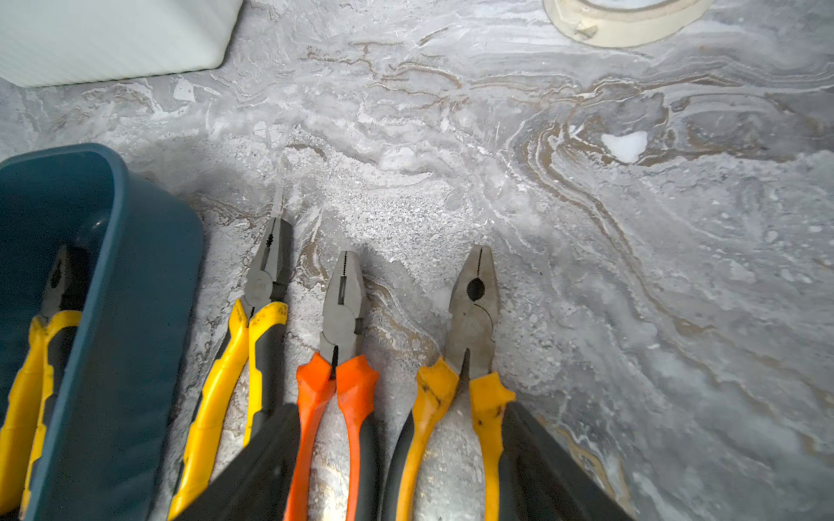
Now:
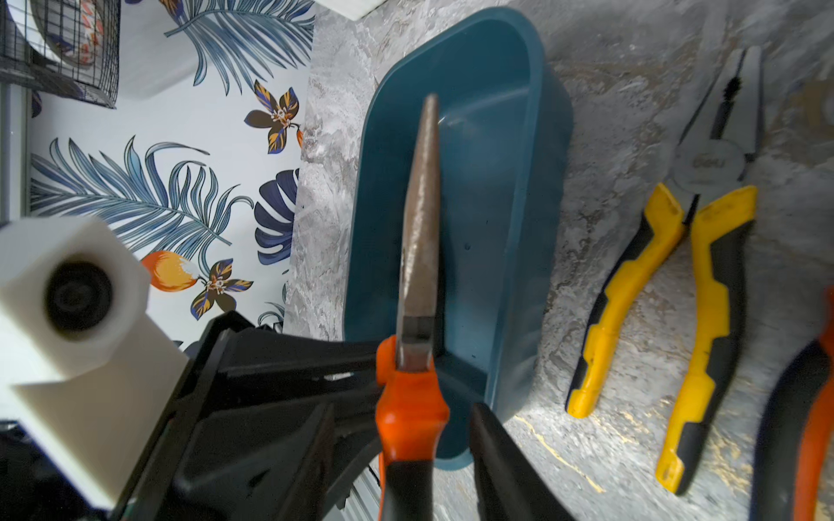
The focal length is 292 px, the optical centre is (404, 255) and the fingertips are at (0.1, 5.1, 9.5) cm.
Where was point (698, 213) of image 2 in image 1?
[251, 320]
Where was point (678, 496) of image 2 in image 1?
out of view
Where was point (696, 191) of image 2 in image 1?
[253, 305]
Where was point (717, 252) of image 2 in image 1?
[257, 347]
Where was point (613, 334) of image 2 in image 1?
[208, 427]
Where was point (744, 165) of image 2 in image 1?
[272, 288]
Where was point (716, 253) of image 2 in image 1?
[257, 348]
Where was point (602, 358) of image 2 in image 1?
[196, 454]
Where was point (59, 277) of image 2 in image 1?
out of view
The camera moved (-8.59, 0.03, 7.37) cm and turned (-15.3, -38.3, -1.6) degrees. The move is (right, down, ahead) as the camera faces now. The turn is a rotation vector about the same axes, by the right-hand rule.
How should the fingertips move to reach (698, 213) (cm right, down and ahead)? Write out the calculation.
Same point in image 1: (251, 320)
Lens distortion: small
Corrected for the turn = (251, 320) rotated by (15.3, 38.3, 1.6) degrees = (460, 235)
Disparity in x = 460 - 698 = -238 px
Pixels from centre = 460 - 404 = 56 px
Depth = (focal length × move right - pixels from centre × move ahead) / disparity = (292 × (-8.59) - 56 × 7.37) / (-238) = (-2508.28 - 412.72) / (-238) = -2921 / (-238) = 12.3 cm
Right of the camera ≈ 12.5 cm
Down from the camera ≈ -1.6 cm
From the fingertips = (right, down, depth) - fingertips = (12.5, -1.6, 12.3) - (0.1, 5.1, 9.5) = (12.4, -6.7, 2.8) cm
Would closing now pinch that exact spot? no
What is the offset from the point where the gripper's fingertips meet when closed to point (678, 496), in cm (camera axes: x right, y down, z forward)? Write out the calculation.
Same point in image 1: out of view, so can't triangulate
Depth by eye ≈ 12.5 cm
Right of the camera ≈ 11.8 cm
Down from the camera ≈ 9.7 cm
From the fingertips = (right, down, depth) - fingertips = (11.8, 9.7, 12.5) - (0.1, 5.1, 9.5) = (11.7, 4.6, 3.0) cm
Would closing now pinch that exact spot? no
